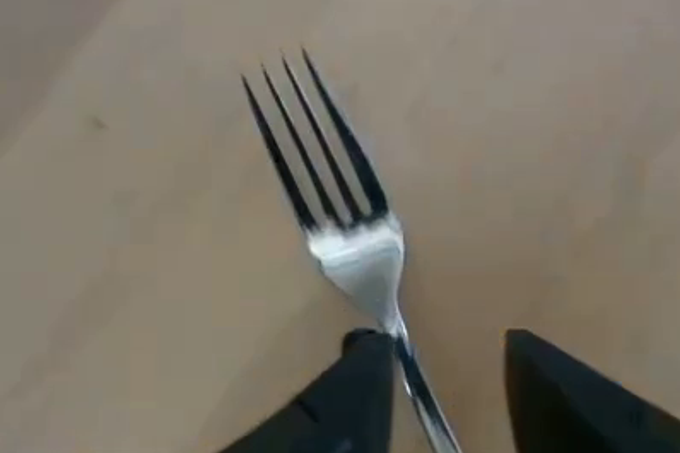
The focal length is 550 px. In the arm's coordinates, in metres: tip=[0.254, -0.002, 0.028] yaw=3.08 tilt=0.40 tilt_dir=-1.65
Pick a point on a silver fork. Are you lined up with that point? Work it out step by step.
Silver fork: at (363, 255)
Spot straight below the gripper: (417, 334)
Error right in the picture ~ -0.015 m
Error up in the picture ~ 0.022 m
Picture right, in the arm's axes = (cos(yaw), sin(yaw)) = (cos(3.08), sin(3.08)) = (-0.998, 0.062)
Picture up, in the arm's axes = (-sin(yaw), cos(yaw)) = (-0.062, -0.998)
Move = error right * picture right + error up * picture up = -0.015 * (-0.998, 0.062) + 0.022 * (-0.062, -0.998) = (0.014, -0.023) m
New position = tip + move = (0.254, -0.002) + (0.014, -0.023) = (0.268, -0.025) m
Distance to move = sqrt(0.014**2 + (-0.023)**2) = 0.027 m
Lined up (within 0.02 m)? 0.027 >= 0.02, so no
